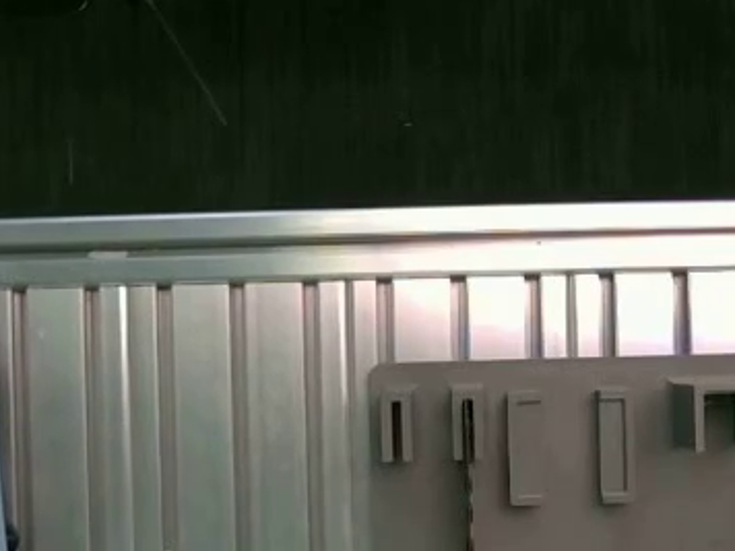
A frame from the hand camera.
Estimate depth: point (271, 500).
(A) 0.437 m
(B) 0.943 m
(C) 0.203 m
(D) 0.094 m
A
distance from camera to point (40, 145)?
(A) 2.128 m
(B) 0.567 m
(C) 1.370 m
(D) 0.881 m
C
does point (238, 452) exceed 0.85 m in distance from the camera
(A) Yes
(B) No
B
